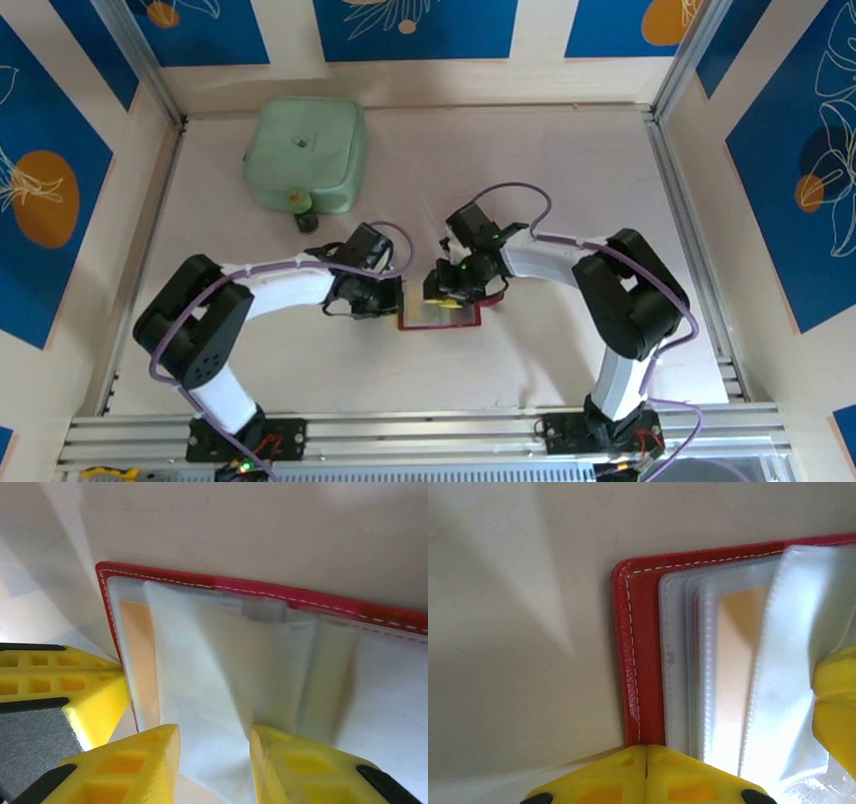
| sensor-to-spot at pixel column 606, row 717 distance | 8.5 cm. |
| farther target (the spot at pixel column 737, row 597, the spot at pixel column 773, row 755) | The spot at pixel column 773, row 755. |
| the yellowish-gold credit card seen at column 736, row 658 → the spot at pixel column 614, row 800 length | 5.4 cm. |
| the spot at pixel column 819, row 529 depth value | 10.4 cm. |
| distance camera to the yellowish-gold credit card seen at column 736, row 658 | 9.3 cm. |
| camera depth of the spot at pixel column 614, row 800 | 6.9 cm. |
| measured depth of the spot at pixel column 571, row 688 | 7.7 cm. |
